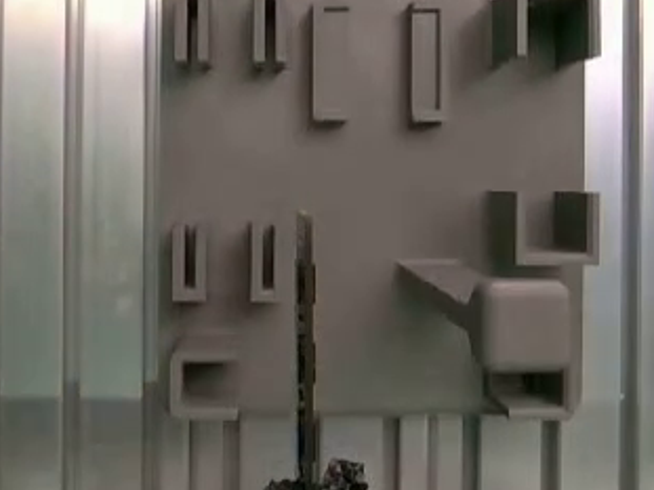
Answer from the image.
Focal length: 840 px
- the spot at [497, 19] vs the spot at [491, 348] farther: The spot at [497, 19]
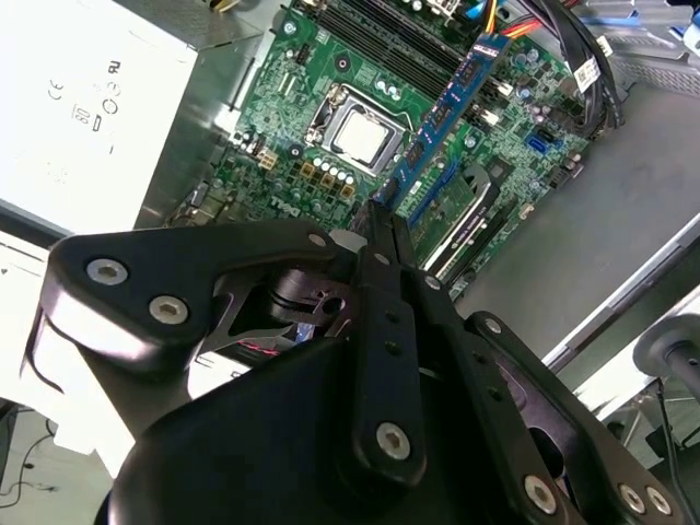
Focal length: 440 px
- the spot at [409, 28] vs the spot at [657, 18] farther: The spot at [409, 28]
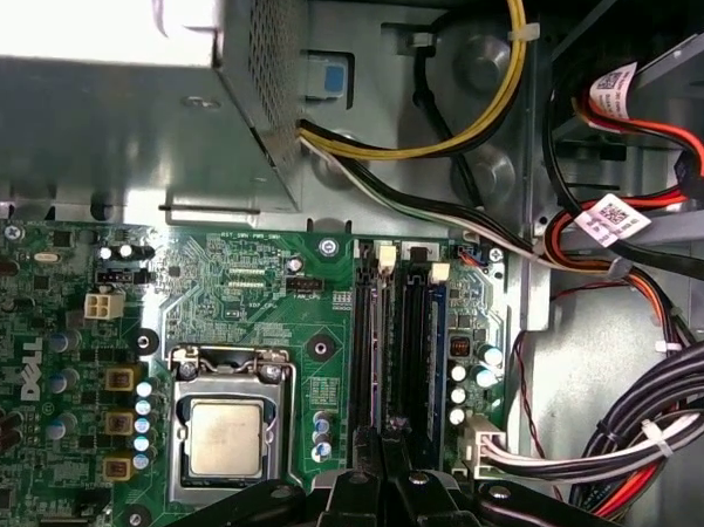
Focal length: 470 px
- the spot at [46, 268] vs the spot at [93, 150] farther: The spot at [46, 268]
